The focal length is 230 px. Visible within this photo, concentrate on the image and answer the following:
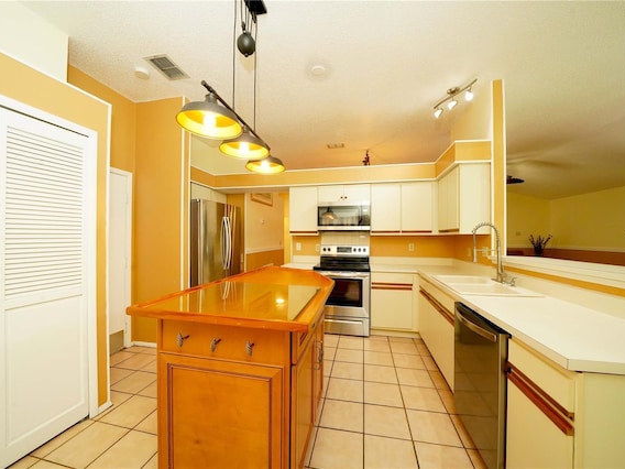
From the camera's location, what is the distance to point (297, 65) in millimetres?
2177

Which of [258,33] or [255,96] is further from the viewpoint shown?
[255,96]

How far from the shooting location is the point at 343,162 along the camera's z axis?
16.2 ft

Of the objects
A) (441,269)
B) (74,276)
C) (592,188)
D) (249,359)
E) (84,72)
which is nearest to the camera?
(249,359)

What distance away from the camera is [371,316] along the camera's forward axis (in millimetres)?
3240

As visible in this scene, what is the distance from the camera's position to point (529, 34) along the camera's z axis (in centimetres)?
176

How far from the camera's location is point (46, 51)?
6.02 feet

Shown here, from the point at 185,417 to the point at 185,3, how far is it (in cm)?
255

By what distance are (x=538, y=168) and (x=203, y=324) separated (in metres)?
6.01

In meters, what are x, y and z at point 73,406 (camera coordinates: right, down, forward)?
(-1.70, 1.23, 1.69)

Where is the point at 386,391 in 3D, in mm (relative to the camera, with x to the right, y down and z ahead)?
(668, 1403, 2089)

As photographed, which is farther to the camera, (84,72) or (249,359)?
(84,72)

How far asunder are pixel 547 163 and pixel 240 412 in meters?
5.76

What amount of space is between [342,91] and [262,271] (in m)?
2.10

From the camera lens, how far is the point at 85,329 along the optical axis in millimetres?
1730

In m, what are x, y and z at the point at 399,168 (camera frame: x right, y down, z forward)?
(1.29, -0.96, 3.42)

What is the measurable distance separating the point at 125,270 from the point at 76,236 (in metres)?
1.31

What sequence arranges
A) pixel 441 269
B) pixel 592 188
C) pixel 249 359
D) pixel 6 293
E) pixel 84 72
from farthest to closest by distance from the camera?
pixel 592 188, pixel 441 269, pixel 84 72, pixel 6 293, pixel 249 359

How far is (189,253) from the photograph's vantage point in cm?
311

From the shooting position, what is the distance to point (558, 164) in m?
4.02

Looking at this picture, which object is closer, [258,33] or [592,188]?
[258,33]

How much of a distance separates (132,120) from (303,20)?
245 centimetres

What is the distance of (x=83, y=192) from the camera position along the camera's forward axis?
68.2 inches
